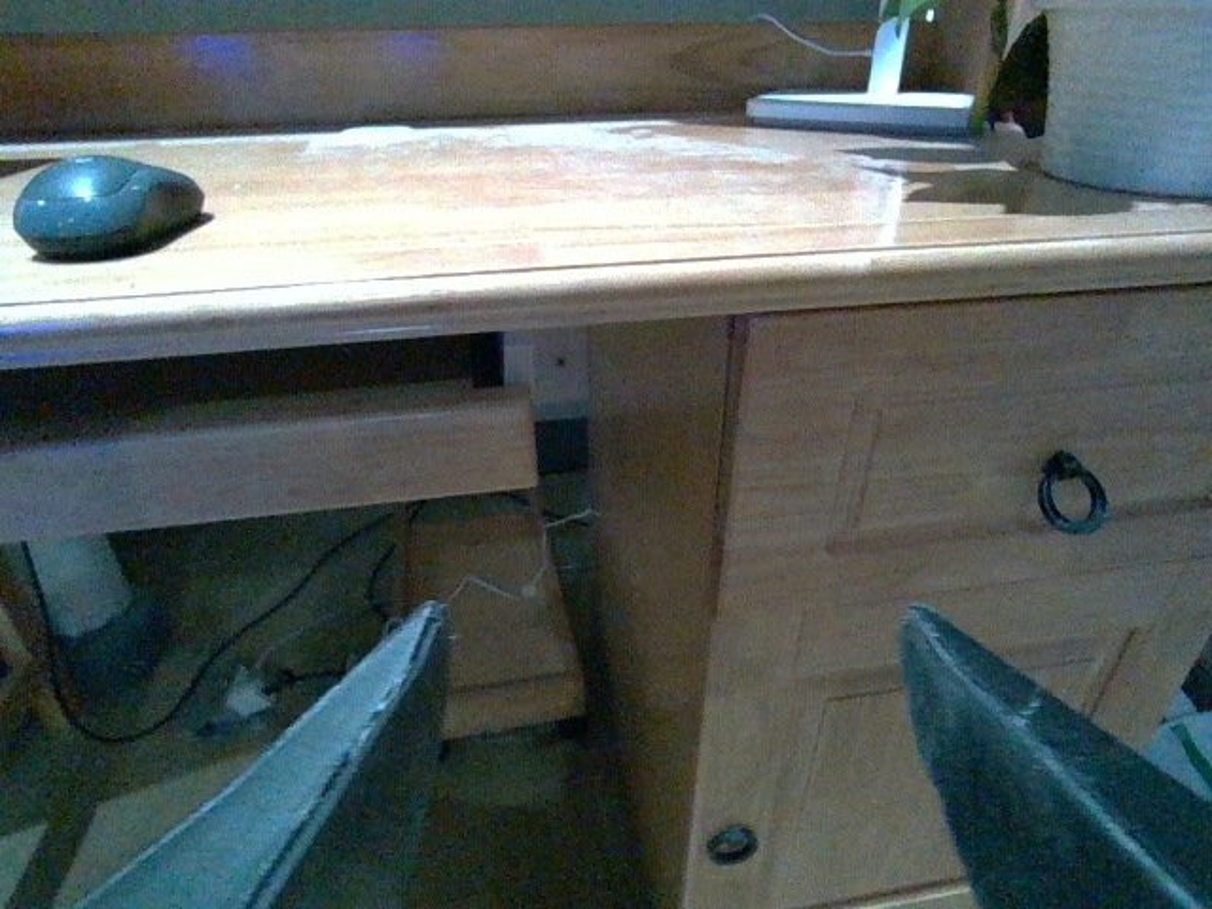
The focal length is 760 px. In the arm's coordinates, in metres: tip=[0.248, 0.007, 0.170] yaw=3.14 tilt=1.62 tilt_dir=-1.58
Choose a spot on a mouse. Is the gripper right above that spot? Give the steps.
Mouse: pixel (103, 205)
Spot straight below the gripper: (664, 742)
Offset right in the picture ≈ -0.217 m
Offset up in the picture ≈ 0.249 m
Picture right, in the arm's axes = (cos(yaw), sin(yaw)) = (cos(3.14), sin(3.14)) = (-1.000, 0.002)
Picture up, in the arm's axes = (-sin(yaw), cos(yaw)) = (-0.002, -1.000)
Move = offset right × picture right + offset up × picture up = -0.217 × (-1.000, 0.002) + 0.249 × (-0.002, -1.000) = (0.217, -0.249) m
Target = tip + move = (0.248, 0.007) + (0.217, -0.249) = (0.465, -0.242) m
Distance to move = √(0.217² + (-0.249)²) = 0.330 m
Lined up (within 0.02 m)? 0.330 ≥ 0.02, so no
